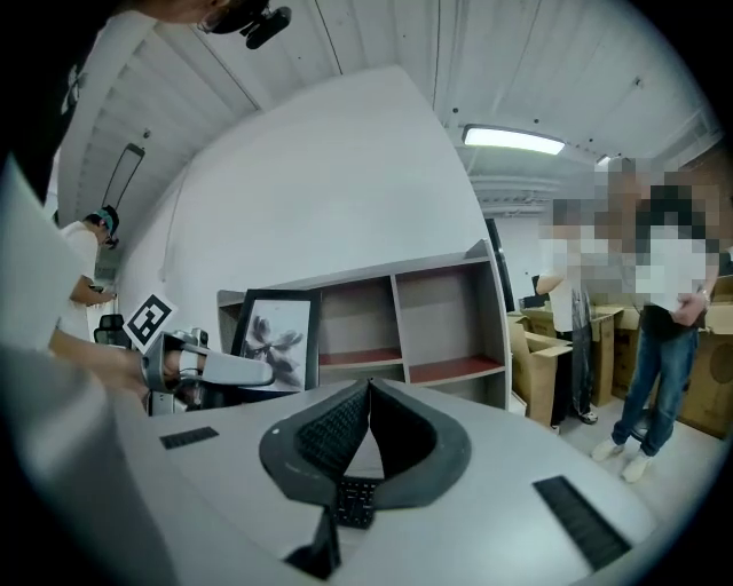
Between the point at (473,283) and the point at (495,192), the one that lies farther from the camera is the point at (495,192).
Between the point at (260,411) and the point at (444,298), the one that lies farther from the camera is the point at (444,298).
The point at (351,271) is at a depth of 56.4 centimetres.
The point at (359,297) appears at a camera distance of 55.8 centimetres.
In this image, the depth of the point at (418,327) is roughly 51.2 centimetres.
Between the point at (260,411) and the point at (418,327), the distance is 49.7 centimetres.
